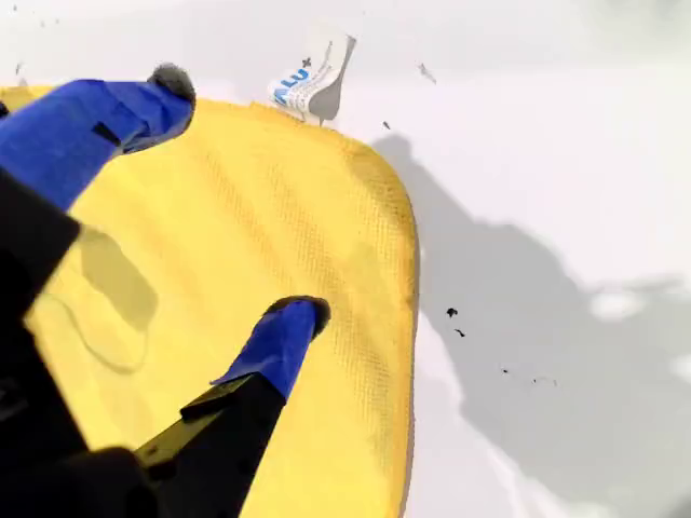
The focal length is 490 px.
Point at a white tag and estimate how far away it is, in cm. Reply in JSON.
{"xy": [306, 91], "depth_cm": 18.4}
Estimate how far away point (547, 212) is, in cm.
15.3
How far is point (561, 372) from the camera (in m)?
0.159
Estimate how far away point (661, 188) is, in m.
0.137
